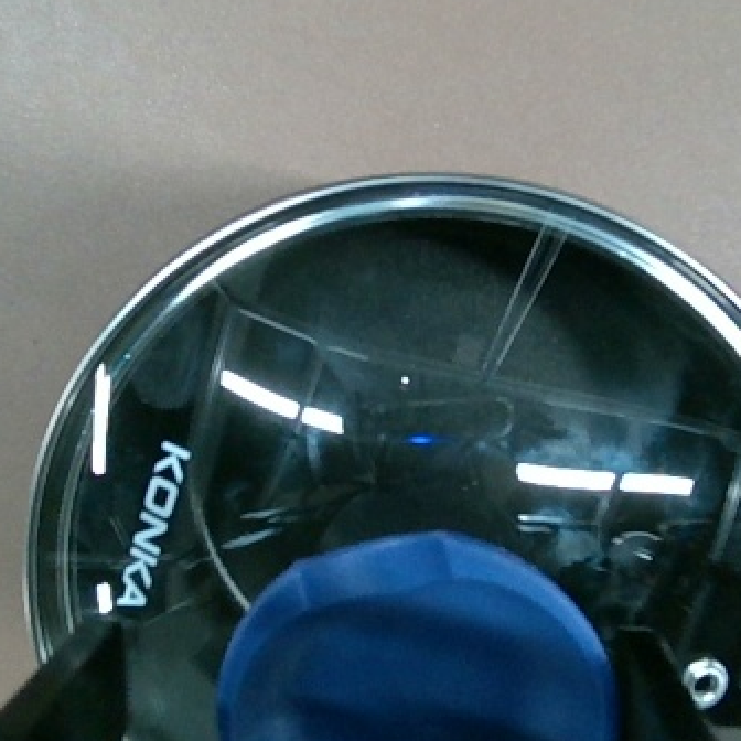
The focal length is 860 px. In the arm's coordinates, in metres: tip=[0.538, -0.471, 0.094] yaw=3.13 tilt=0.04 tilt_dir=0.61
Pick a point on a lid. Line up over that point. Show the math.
Lid: at (389, 356)
Where the gripper would land: (370, 678)
Gap right in the picture ≈ 0.001 m
Gap up in the picture ≈ 0.058 m
Picture right, in the arm's axes = (cos(yaw), sin(yaw)) = (cos(3.13), sin(3.13)) = (-1.000, 0.012)
Picture up, in the arm's axes = (-sin(yaw), cos(yaw)) = (-0.012, -1.000)
Move = gap right × picture right + gap up × picture up = 0.001 × (-1.000, 0.012) + 0.058 × (-0.012, -1.000) = (-0.002, -0.058) m
Goal = tip + move = (0.538, -0.471) + (-0.002, -0.058) = (0.536, -0.529) m
Distance to move = √((-0.002)² + (-0.058)²) = 0.058 m
Lined up before the move (within 0.02 m)? 0.058 ≥ 0.02, so no
